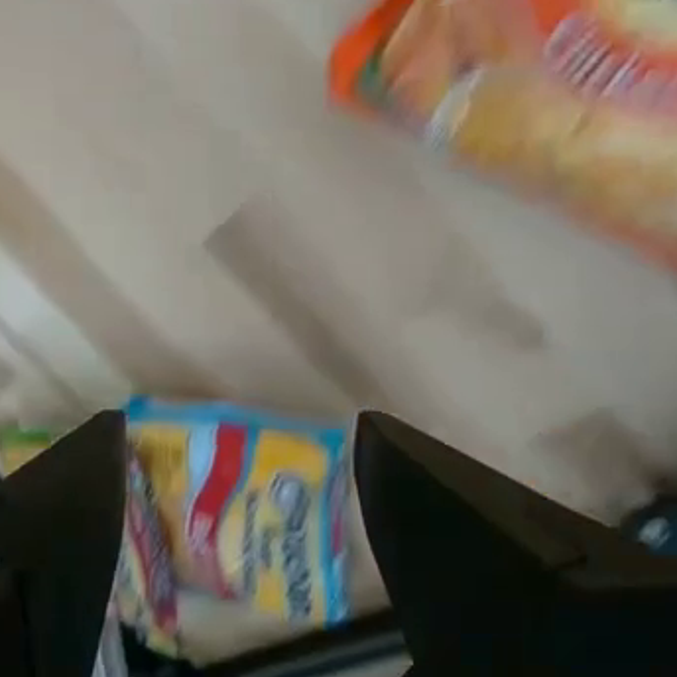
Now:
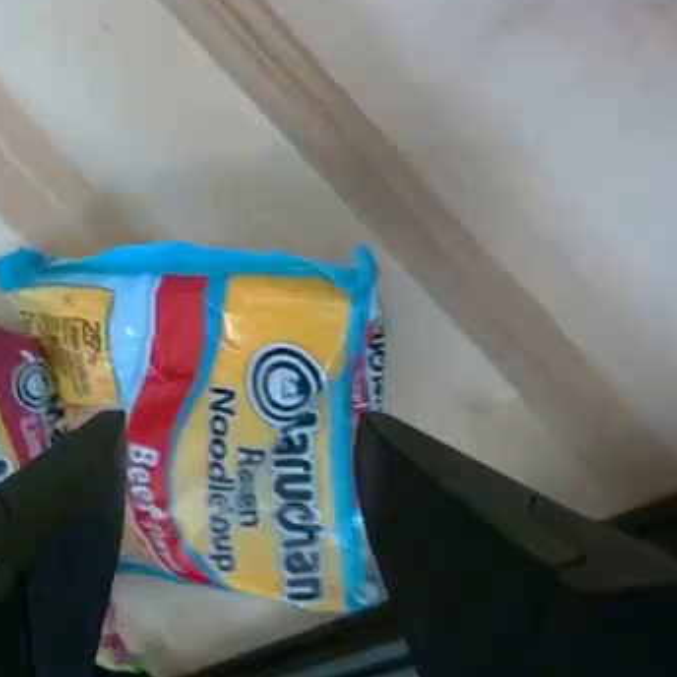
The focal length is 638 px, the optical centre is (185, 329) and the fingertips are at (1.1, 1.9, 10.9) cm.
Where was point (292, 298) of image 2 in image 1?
[294, 447]
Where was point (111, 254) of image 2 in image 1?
[188, 406]
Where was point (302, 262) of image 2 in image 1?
[304, 425]
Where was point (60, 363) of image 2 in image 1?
[154, 467]
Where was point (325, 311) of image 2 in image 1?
[314, 454]
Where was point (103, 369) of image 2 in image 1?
[181, 474]
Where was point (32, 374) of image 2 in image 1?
[137, 473]
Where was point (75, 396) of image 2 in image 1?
[162, 487]
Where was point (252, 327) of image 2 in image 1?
[271, 460]
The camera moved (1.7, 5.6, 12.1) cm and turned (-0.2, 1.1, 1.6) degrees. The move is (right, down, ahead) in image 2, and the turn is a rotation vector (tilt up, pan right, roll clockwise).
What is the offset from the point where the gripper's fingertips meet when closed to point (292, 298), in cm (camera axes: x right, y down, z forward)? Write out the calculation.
Same point in image 1: (294, 447)
Lens distortion: small
Without the rotation = (294, 447) rotated by (0.2, -1.1, -1.6) degrees = (285, 441)
Parallax in y = 441 − 298 = 143 px
Pixels from centre = 441 − 329 = 112 px
Depth = (focal length × move down − pixels from centre × move ahead) / parallax = (638 × 5.6 − 112 × 12.1) / 143 = (3572.8 − 1355.2) / 143 = 2217.6 / 143 = 15.5 cm
Right of the camera = (x − centre x) × depth / focal length = (292 − 185) × 15.5 / 638 = 2.6 cm
Down from the camera = (y − centre y) × depth / focal length = (298 − 329) × 15.5 / 638 = -0.8 cm
From the fingertips = (right, down, depth) − fingertips = (2.6, -0.8, 15.5) − (1.1, 1.9, 10.9) = (1.5, -2.7, 4.6) cm
Would closing now pinch that exact spot? no
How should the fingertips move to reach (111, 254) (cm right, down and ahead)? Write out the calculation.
Same point in image 1: (188, 406)
Lens distortion: small
Without the rotation = (188, 406) rotated by (0.2, -1.1, -1.6) degrees = (178, 404)
Parallax in y = 404 − 254 = 150 px
Pixels from centre = 404 − 329 = 75 px
Depth = (focal length × move down − pixels from centre × move ahead) / parallax = (638 × 5.6 − 75 × 12.1) / 150 = (3572.8 − 907.5) / 150 = 2665.3 / 150 = 17.8 cm
Right of the camera = (x − centre x) × depth / focal length = (111 − 185) × 17.8 / 638 = -2.1 cm
Down from the camera = (y − centre y) × depth / focal length = (254 − 329) × 17.8 / 638 = -2.1 cm
From the fingertips = (right, down, depth) − fingertips = (-2.1, -2.1, 17.8) − (1.1, 1.9, 10.9) = (-3.2, -4.0, 6.9) cm
Would closing now pinch that exact spot? no
